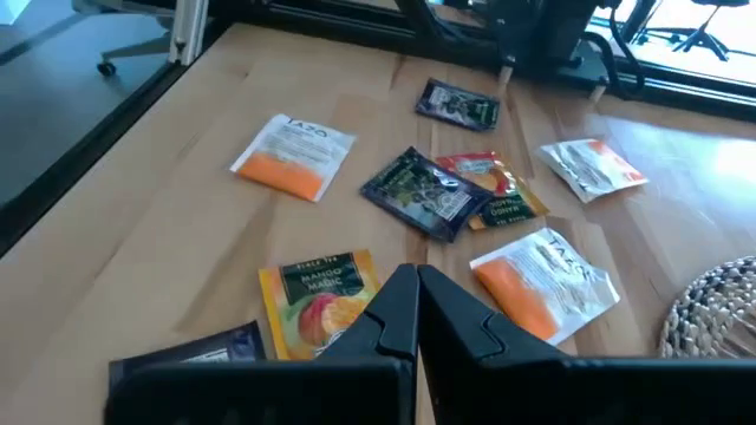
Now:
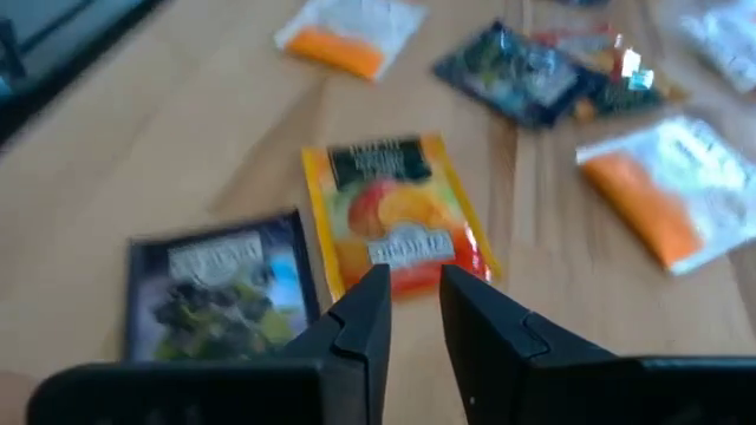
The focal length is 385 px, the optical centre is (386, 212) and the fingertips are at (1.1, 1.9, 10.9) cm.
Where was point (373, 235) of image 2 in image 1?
[318, 341]
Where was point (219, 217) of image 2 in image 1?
[186, 335]
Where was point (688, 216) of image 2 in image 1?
[546, 307]
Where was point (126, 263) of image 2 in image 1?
[107, 383]
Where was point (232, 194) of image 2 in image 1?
[197, 313]
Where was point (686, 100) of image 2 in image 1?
[548, 212]
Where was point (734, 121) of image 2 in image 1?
[580, 227]
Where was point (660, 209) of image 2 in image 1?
[528, 303]
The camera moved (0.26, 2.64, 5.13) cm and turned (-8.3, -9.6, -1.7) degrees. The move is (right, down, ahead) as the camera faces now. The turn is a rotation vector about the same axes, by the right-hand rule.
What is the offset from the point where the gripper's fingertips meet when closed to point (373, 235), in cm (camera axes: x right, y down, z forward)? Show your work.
In image 1: (318, 341)
Lens distortion: small
Without the rotation = (318, 341) rotated by (8.3, 9.6, 1.7) degrees = (382, 279)
Parallax in y = 279 - 235 = 44 px
Pixels from centre = 279 - 212 = 67 px
Depth = (focal length * move down - pixels from centre * move ahead) / parallax = (385 * 2.64 - 67 * 5.13) / 44 = (1016.4 - 343.71) / 44 = 672.69 / 44 = 15.3 cm
Right of the camera = (x - centre x) * depth / focal length = (373 - 386) * 15.3 / 385 = -0.5 cm
Down from the camera = (y - centre y) * depth / focal length = (235 - 212) * 15.3 / 385 = 0.9 cm
Offset = (right, down, depth) - fingertips = (-0.5, 0.9, 15.3) - (1.1, 1.9, 10.9) = (-1.6, -1.0, 4.4) cm
Between the fingers? no
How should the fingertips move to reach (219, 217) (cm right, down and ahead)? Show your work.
In image 1: (186, 335)
Lens distortion: small
Without the rotation = (186, 335) rotated by (8.3, 9.6, 1.7) degrees = (265, 265)
Parallax in y = 265 - 217 = 48 px
Pixels from centre = 265 - 212 = 53 px
Depth = (focal length * move down - pixels from centre * move ahead) / parallax = (385 * 2.64 - 53 * 5.13) / 48 = (1016.4 - 271.89) / 48 = 744.51 / 48 = 15.5 cm
Right of the camera = (x - centre x) * depth / focal length = (219 - 386) * 15.5 / 385 = -6.7 cm
Down from the camera = (y - centre y) * depth / focal length = (217 - 212) * 15.5 / 385 = 0.2 cm
Offset = (right, down, depth) - fingertips = (-6.7, 0.2, 15.5) - (1.1, 1.9, 10.9) = (-7.8, -1.7, 4.6) cm
Between the fingers? no
